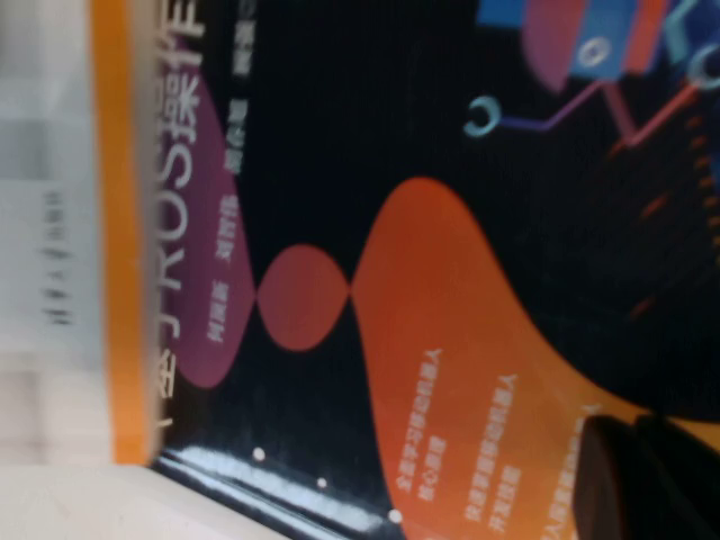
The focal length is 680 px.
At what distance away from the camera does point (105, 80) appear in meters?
0.148

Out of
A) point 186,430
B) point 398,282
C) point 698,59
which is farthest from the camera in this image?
point 186,430

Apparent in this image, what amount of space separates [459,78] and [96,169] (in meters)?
0.083

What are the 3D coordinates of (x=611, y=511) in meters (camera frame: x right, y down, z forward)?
(0.036, 0.032, 0.098)

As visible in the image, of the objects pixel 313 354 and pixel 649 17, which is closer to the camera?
pixel 649 17

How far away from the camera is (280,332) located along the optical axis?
156 mm

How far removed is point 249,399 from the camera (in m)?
0.164

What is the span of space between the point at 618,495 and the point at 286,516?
0.095 meters

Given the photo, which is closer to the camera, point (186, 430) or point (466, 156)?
point (466, 156)

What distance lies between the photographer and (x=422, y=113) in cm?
12.8

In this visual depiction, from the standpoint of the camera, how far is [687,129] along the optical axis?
109 millimetres

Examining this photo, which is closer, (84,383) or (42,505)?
(84,383)

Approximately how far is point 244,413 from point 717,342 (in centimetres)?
10.4

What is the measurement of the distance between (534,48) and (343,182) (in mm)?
44

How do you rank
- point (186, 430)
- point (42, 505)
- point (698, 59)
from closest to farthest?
point (698, 59)
point (186, 430)
point (42, 505)

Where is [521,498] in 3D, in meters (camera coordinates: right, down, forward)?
(0.033, 0.043, 0.137)

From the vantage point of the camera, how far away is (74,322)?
0.167 metres

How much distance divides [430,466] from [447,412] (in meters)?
0.013

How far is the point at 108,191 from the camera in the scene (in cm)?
15.6

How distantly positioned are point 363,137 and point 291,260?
0.105 ft

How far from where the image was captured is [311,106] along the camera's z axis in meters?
0.139

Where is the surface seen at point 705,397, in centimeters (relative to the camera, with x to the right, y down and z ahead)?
(5.9, 1.9, 11.7)

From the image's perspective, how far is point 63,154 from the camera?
0.153 metres
